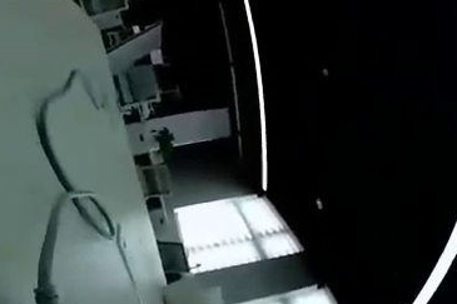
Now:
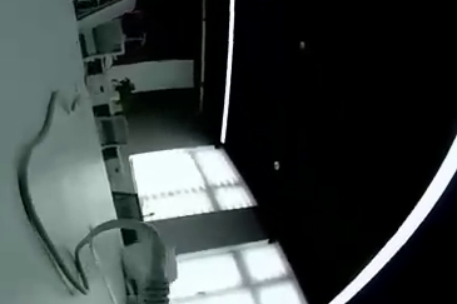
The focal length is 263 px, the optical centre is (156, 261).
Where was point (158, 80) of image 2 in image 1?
[196, 132]
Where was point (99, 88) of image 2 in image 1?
[138, 136]
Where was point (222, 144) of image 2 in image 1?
[264, 192]
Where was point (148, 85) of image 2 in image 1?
[187, 138]
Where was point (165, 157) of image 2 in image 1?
[209, 208]
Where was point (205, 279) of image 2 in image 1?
out of view
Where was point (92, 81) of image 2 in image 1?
[130, 129]
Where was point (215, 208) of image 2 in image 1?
[262, 257]
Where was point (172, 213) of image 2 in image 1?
[219, 264]
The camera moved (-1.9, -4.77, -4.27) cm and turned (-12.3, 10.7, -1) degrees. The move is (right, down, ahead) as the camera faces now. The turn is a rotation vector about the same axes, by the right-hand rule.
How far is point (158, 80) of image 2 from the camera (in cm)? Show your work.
Match in image 1: (196, 132)
Lens distortion: too large to triangulate
Estimated depth ≈ 457.1 cm
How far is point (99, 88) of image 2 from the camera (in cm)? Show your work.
Match in image 1: (138, 136)
Lens distortion: too large to triangulate
Estimated depth ≈ 242.3 cm
